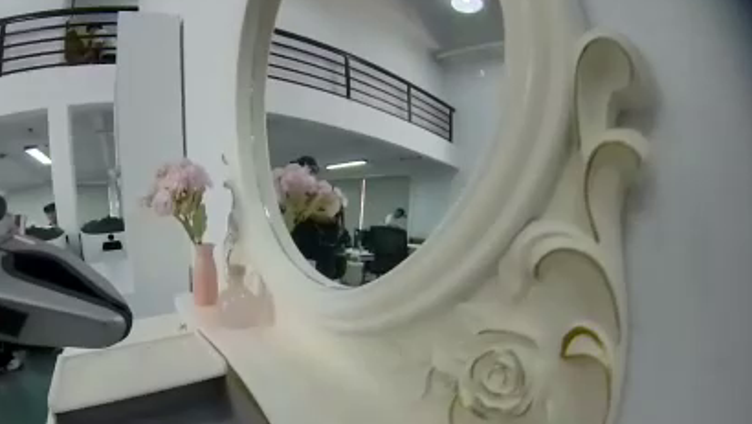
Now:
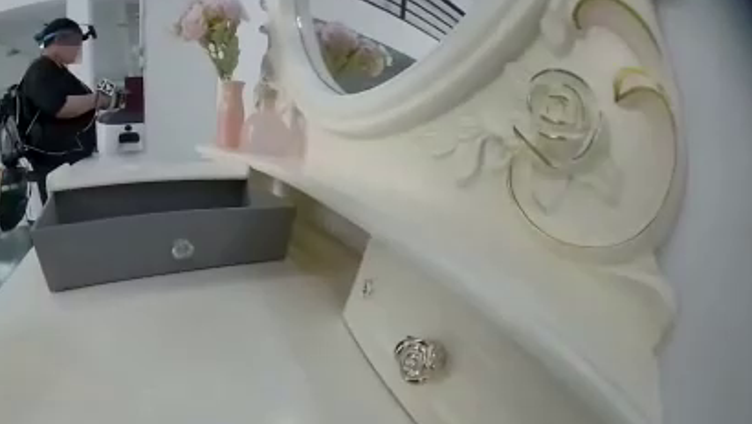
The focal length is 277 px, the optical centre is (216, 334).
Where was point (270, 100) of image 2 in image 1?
[239, 276]
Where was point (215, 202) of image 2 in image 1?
[200, 395]
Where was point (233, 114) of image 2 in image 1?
[207, 275]
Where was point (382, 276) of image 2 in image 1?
out of view
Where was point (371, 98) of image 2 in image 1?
[332, 302]
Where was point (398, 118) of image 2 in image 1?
[355, 328]
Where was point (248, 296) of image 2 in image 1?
out of view
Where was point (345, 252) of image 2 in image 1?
out of view
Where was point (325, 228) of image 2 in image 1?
hidden
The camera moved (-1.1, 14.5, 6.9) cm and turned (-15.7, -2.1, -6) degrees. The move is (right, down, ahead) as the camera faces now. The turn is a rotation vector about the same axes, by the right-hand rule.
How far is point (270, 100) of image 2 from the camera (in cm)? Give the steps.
Match in image 1: (239, 276)
Lens distortion: too large to triangulate
Depth by eye: about 35.0 cm
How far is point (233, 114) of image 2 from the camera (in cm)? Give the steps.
Match in image 1: (207, 275)
Lens distortion: too large to triangulate
Depth by eye: about 44.9 cm
